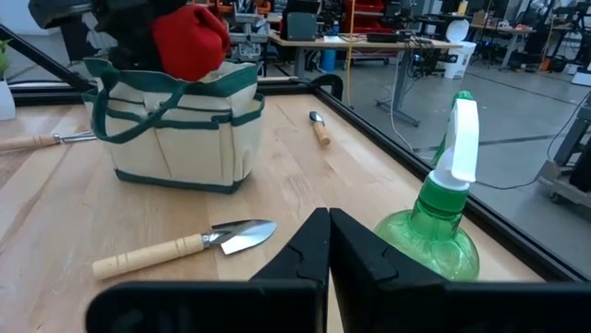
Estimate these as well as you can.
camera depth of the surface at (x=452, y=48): 278.6 centimeters
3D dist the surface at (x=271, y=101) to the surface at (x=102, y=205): 45.4 centimeters
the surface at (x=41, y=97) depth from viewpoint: 60.1 centimeters
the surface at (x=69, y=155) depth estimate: 44.0 centimeters
